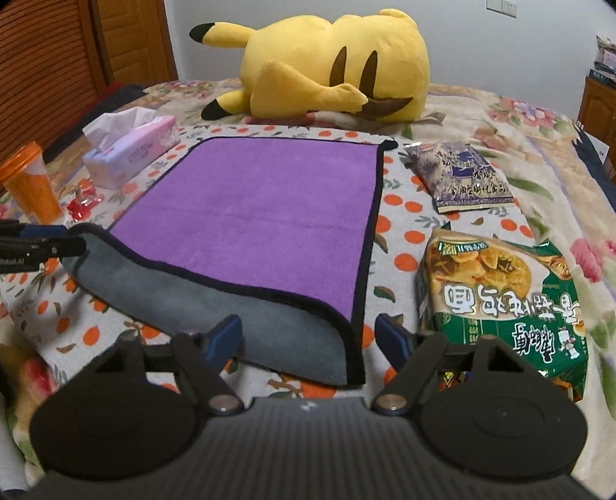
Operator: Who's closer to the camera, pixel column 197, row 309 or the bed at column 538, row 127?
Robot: Pixel column 197, row 309
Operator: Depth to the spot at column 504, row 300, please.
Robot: 15.5 centimetres
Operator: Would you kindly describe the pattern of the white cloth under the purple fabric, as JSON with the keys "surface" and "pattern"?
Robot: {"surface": "white cloth", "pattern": "orange dots"}
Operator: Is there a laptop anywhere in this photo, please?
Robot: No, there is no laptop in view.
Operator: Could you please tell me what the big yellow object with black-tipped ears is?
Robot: A Pikachu plush toy
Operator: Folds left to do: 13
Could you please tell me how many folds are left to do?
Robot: 13 folds
